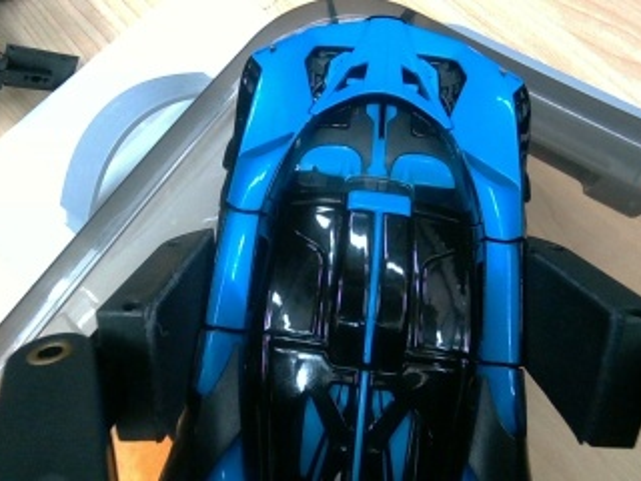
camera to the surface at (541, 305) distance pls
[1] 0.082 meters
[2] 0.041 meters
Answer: 1
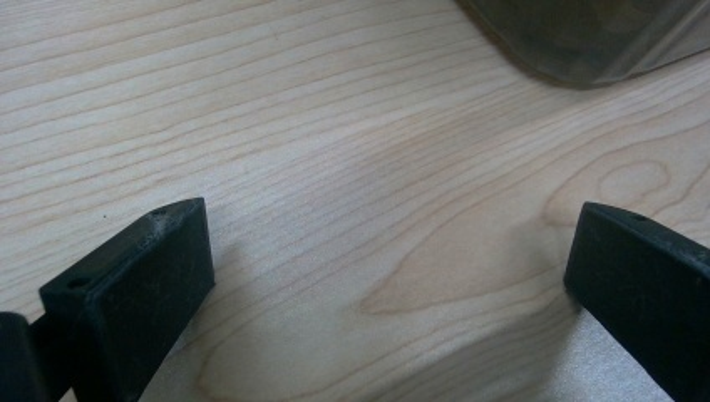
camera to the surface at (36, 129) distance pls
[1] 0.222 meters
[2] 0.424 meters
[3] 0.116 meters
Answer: 3
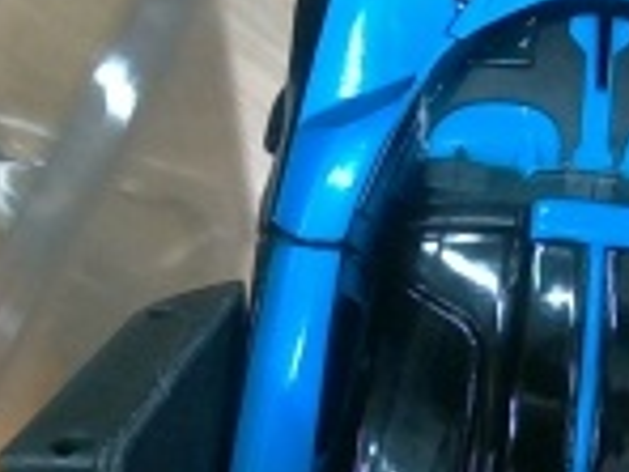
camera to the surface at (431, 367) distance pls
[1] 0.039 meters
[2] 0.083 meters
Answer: 2
